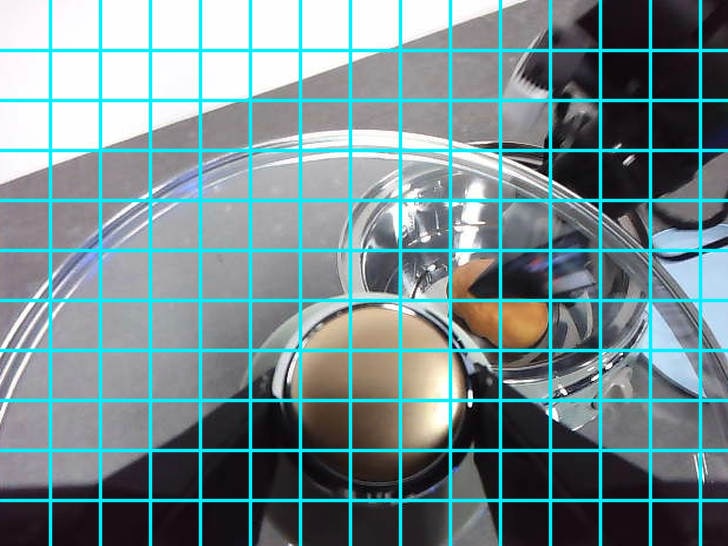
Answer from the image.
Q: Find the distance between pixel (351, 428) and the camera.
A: 10.5 centimetres
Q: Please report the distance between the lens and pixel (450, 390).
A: 10.8 centimetres
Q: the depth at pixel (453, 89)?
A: 77.4 centimetres
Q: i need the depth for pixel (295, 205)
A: 65.9 centimetres
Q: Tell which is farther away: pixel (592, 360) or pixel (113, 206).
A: pixel (113, 206)
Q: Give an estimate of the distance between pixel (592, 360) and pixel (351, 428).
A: 30.0 centimetres
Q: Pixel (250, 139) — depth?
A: 77.2 centimetres
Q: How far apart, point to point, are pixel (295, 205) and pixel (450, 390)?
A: 57.0 centimetres
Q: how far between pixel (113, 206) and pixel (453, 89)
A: 49.8 centimetres
